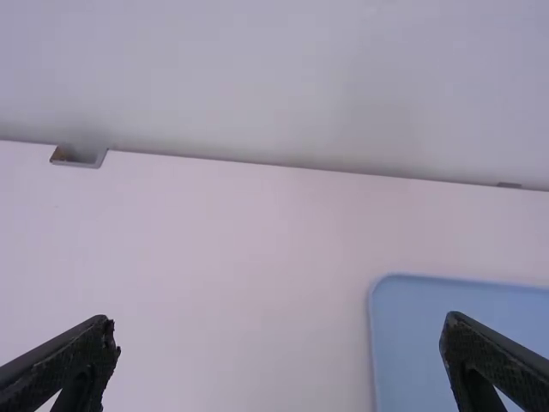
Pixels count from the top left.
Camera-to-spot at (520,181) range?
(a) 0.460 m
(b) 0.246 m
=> a
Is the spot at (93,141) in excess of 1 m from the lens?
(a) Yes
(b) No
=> b
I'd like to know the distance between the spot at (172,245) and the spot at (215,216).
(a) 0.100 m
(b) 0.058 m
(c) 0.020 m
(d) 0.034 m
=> b
